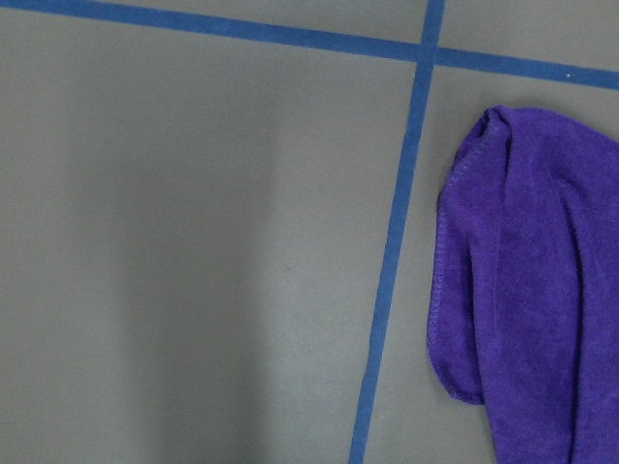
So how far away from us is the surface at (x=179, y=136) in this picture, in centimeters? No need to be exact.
27 cm
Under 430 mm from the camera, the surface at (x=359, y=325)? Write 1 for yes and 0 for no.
1
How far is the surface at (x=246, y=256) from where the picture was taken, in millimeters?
281 mm
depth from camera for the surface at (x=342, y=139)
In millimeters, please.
268 mm
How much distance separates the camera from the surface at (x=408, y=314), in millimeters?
287 mm
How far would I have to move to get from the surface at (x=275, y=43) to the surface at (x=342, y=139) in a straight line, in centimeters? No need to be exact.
7 cm
